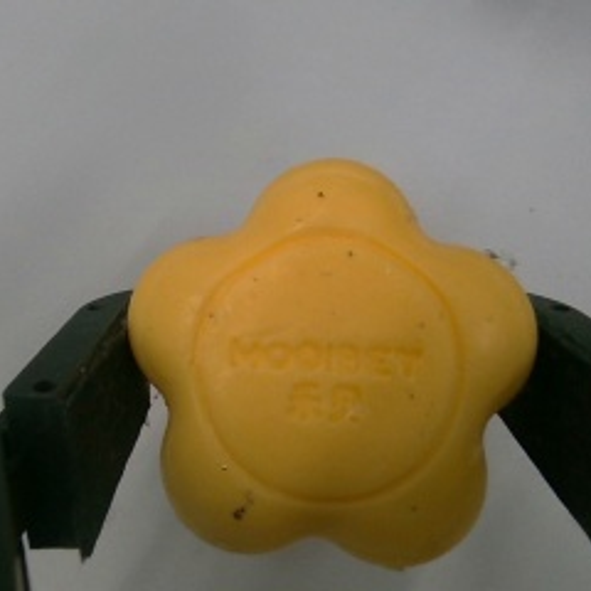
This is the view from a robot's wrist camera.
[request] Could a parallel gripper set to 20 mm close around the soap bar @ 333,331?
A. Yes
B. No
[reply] B
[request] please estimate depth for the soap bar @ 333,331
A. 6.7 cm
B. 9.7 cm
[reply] A
